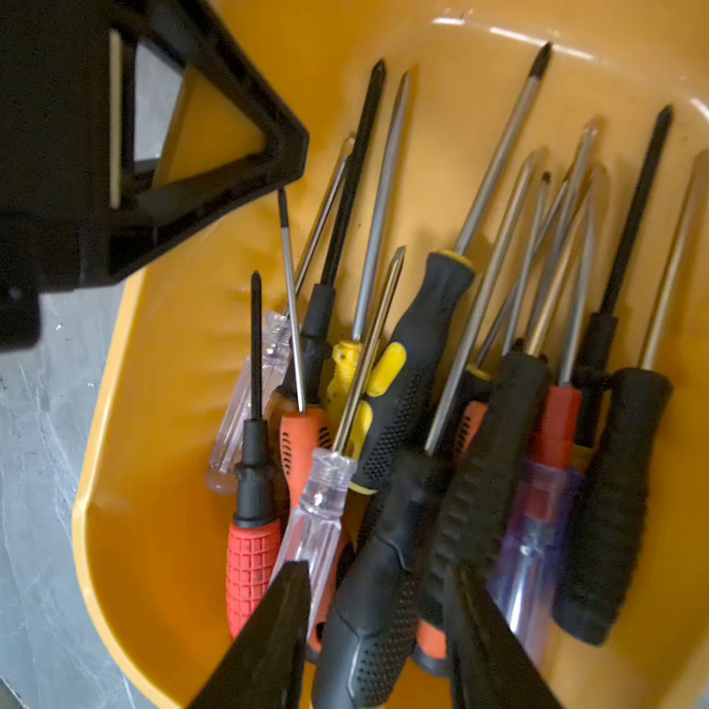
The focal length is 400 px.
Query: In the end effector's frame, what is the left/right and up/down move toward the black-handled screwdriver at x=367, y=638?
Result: right: 0.1 cm, down: 3.7 cm
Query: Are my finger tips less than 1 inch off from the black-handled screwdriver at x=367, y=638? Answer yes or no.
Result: no
